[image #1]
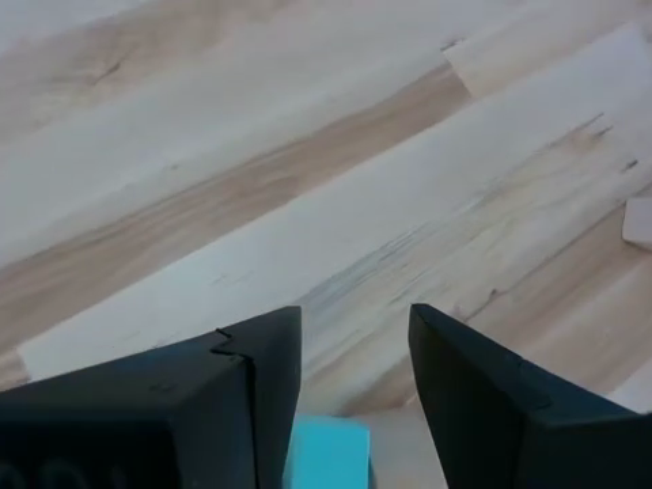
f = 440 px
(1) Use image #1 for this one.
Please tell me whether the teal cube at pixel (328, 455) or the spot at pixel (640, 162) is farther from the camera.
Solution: the spot at pixel (640, 162)
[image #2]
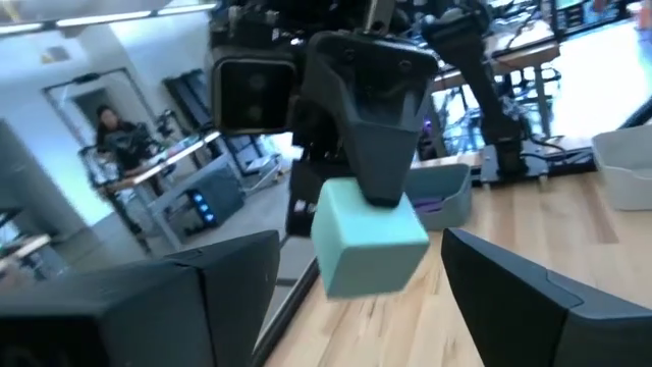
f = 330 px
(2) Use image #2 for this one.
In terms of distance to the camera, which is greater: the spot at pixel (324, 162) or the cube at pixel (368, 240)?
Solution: the spot at pixel (324, 162)
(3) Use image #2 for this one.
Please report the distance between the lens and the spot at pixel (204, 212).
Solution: 3.458 m
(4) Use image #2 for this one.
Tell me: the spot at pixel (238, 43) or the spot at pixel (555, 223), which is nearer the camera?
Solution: the spot at pixel (238, 43)
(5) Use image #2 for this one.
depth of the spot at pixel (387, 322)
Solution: 0.499 m
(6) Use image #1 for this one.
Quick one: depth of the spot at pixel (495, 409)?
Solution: 0.065 m
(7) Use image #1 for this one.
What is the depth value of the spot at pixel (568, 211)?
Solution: 0.258 m
